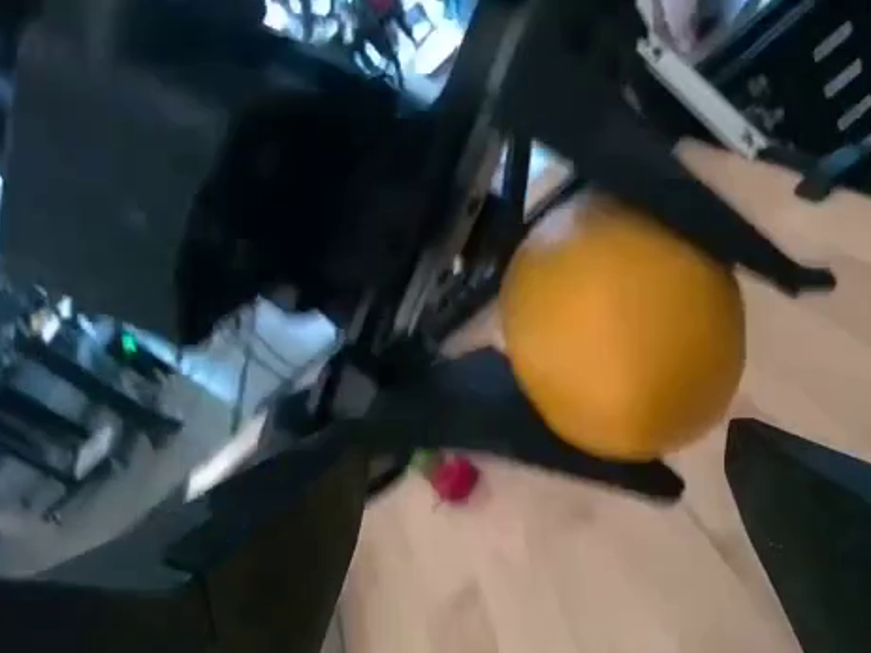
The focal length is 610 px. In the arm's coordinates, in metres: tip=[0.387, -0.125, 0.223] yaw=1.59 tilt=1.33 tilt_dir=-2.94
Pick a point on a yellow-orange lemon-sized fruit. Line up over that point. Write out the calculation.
Yellow-orange lemon-sized fruit: at (621, 335)
Where the gripper would land: below the image
Error right in the image: about 0.016 m
Error up in the image: about 0.021 m
Image right, in the arm's axes = (cos(yaw), sin(yaw)) = (cos(1.59), sin(1.59)) = (-0.019, 1.000)
Image up, in the arm's axes = (-sin(yaw), cos(yaw)) = (-1.000, -0.019)
Move = error right * image right + error up * image up = 0.016 * (-0.019, 1.000) + 0.021 * (-1.000, -0.019) = (-0.021, 0.016) m
Goal = tip + move = (0.387, -0.125) + (-0.021, 0.016) = (0.366, -0.109) m
Distance to move = sqrt((-0.021)^2 + 0.016^2) = 0.026 m
Lined up already (within 0.02 m)? 0.026 >= 0.02, so no
